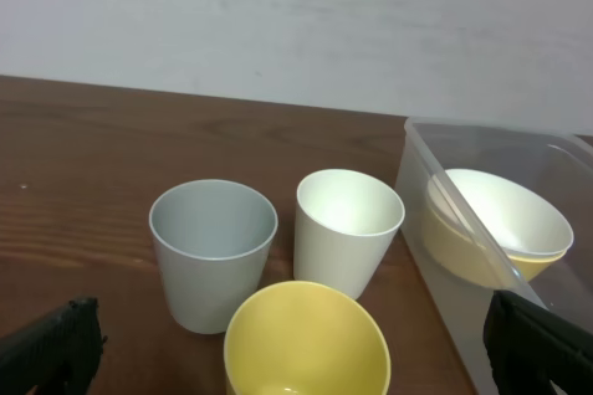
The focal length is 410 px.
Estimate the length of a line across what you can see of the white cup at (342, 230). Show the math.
Physical size ~ 6.4 cm
Edge pixels: (296, 215), (388, 246)
Size in pixels = sqrt((388 - 296)**2 + (246 - 215)**2) = 97 px
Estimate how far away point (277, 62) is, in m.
0.57
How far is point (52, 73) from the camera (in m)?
0.57
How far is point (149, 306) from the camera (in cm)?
28.6
